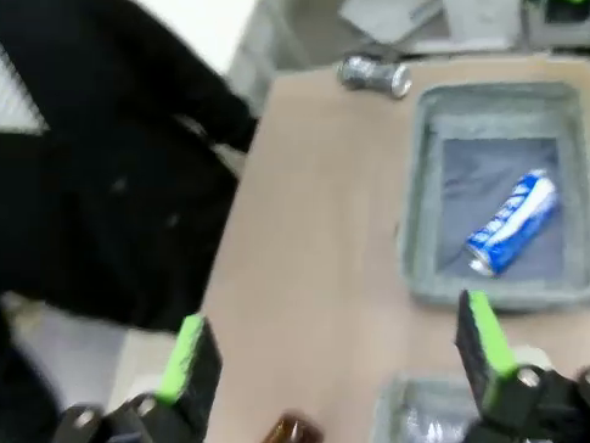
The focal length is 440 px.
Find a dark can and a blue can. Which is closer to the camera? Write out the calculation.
Dark can: at (363, 71), depth ~ 68.1 cm
Blue can: at (495, 244), depth ~ 47.1 cm
Depths: 47.1 < 68.1
Closer: blue can
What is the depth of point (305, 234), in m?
0.63
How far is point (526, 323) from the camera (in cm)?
46.2
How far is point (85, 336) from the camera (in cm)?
184.6
